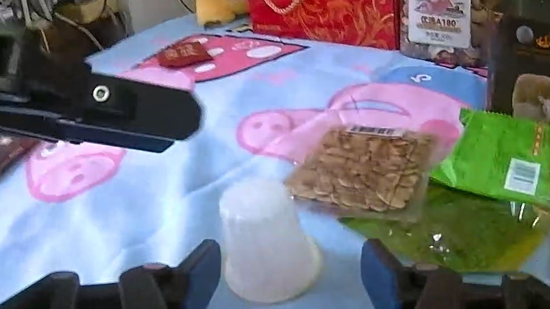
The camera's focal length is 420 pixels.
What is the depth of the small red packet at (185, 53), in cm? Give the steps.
Real size ~ 6.0 cm
Edge pixels: (157, 62), (205, 48)
Size in the image = sqrt((205 - 157)**2 + (62 - 48)**2) = 50 px
Distance = focal length * real size / size in the image = 420 * 6.0 / 50 = 50.4 cm
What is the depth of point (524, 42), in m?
0.223
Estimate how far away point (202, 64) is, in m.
0.456
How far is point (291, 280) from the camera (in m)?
0.169
